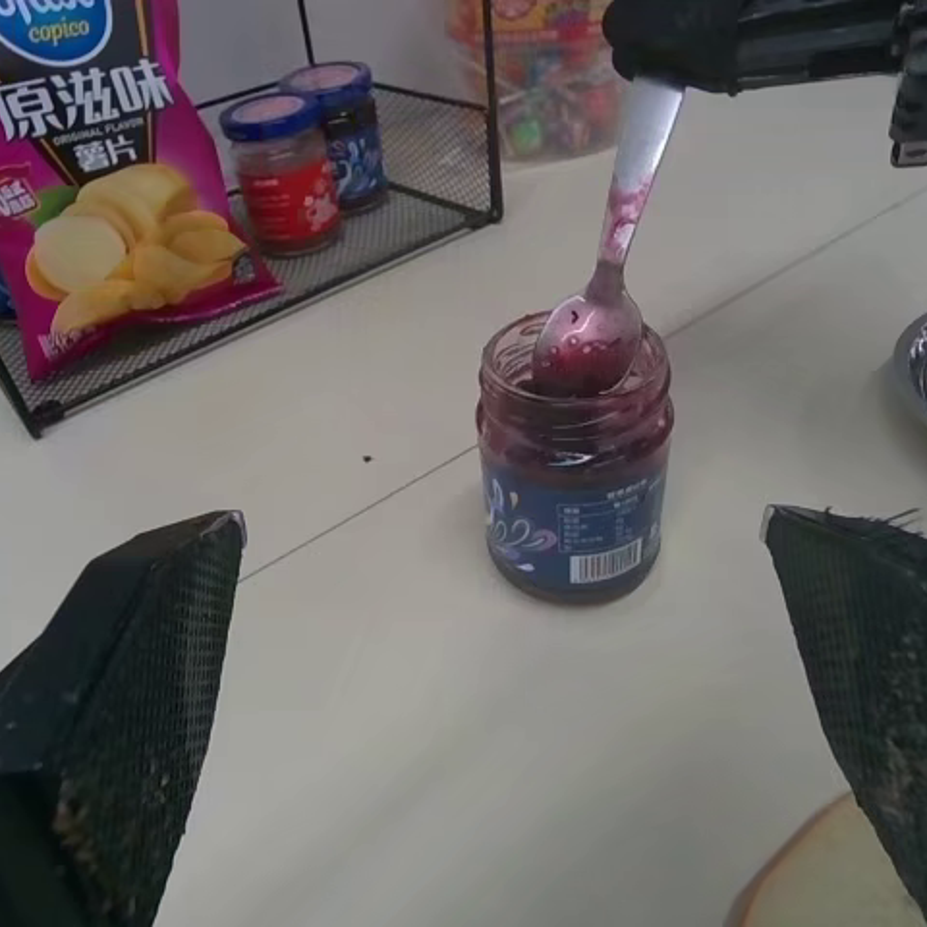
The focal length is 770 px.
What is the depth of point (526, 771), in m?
0.204
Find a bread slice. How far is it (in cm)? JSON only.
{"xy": [833, 877], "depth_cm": 16.0}
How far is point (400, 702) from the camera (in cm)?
22.5
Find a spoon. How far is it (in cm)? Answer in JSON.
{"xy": [588, 346], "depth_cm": 20.7}
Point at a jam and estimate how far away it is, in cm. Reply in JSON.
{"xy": [574, 468], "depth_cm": 20.7}
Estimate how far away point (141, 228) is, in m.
0.350
